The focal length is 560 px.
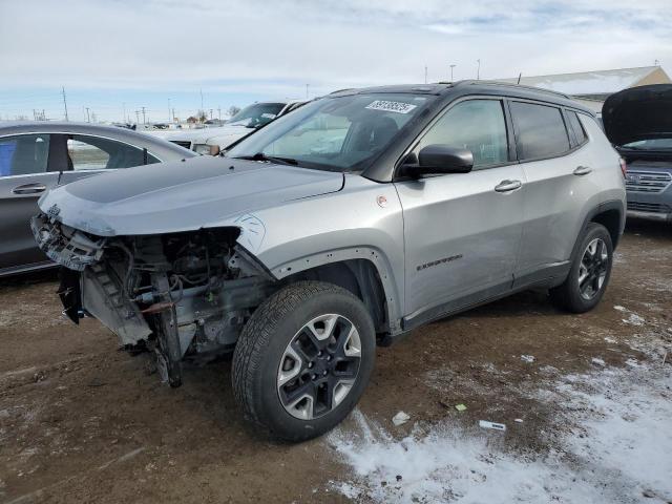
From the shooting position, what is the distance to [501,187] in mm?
3648

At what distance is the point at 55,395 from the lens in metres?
3.41

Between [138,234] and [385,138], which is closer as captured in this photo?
[138,234]

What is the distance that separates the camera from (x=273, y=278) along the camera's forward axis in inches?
103

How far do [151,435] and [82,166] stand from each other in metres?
3.52

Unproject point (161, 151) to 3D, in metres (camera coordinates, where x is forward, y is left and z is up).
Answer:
(5.74, 1.81, 1.04)

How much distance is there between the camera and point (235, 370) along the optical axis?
268cm

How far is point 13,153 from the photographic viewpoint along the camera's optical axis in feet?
16.9

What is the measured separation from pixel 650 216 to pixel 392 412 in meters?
6.83

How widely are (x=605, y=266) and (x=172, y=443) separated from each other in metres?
3.89

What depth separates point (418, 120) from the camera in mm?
3334

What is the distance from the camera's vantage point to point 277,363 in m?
2.65

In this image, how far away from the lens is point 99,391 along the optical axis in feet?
11.3

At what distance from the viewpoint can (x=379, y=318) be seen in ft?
10.6

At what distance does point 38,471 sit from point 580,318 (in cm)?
414

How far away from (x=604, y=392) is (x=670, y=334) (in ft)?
4.47

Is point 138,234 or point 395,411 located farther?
point 395,411

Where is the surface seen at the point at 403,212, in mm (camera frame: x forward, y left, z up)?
(3072, -375, 218)

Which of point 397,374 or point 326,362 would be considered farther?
point 397,374

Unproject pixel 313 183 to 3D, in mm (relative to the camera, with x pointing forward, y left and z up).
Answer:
(2902, 118, 360)

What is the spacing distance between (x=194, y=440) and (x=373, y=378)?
1217 mm

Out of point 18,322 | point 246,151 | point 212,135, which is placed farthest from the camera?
point 212,135

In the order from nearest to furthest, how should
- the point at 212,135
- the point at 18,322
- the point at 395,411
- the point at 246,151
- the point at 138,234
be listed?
the point at 138,234
the point at 395,411
the point at 246,151
the point at 18,322
the point at 212,135
